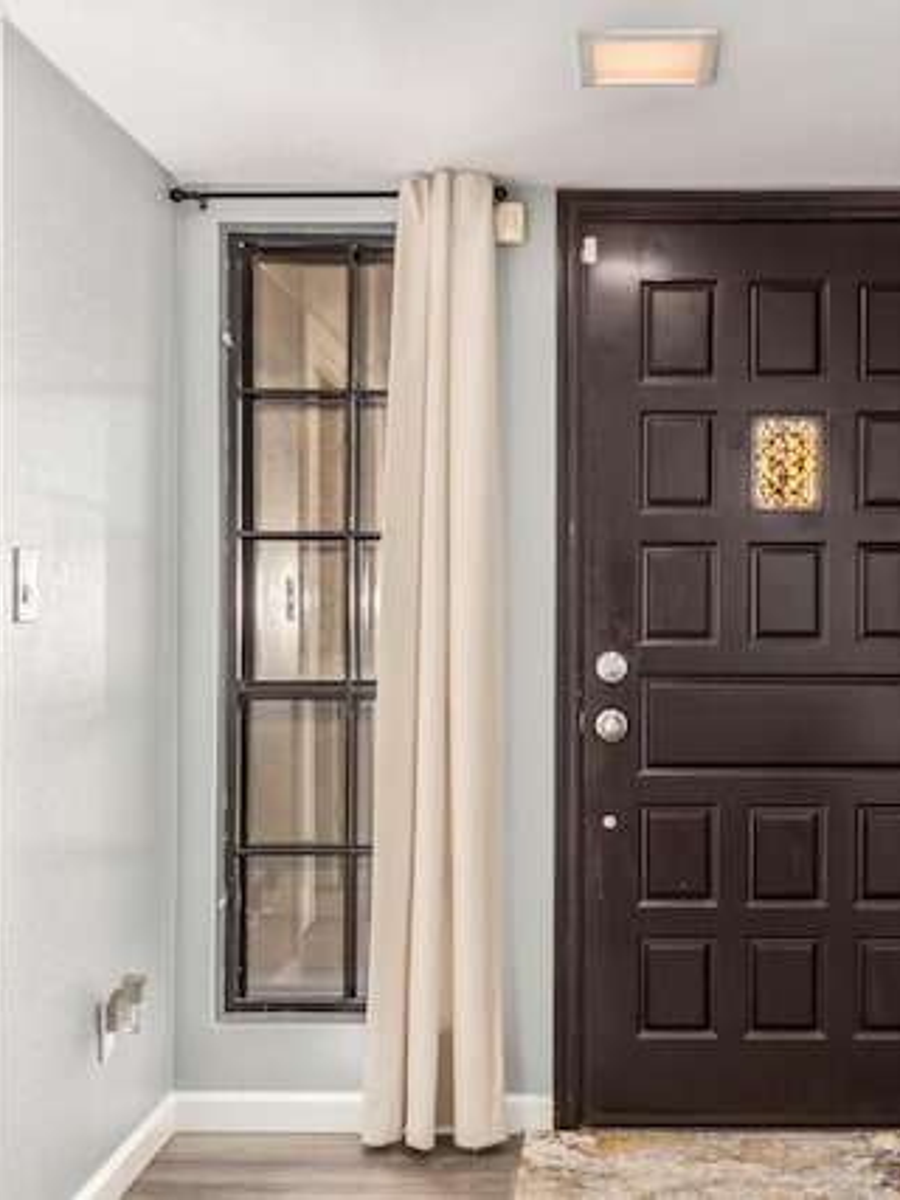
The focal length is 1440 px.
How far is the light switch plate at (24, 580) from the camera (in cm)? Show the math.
Edges: (23, 545), (25, 624)
Real size ≈ 14.3 cm
Size in the image = √((25 − 23)² + (624 − 545)²) = 79 px
Depth = focal length × real size ÷ size in the image = 1440 × 14.3 ÷ 79 = 260.7 cm
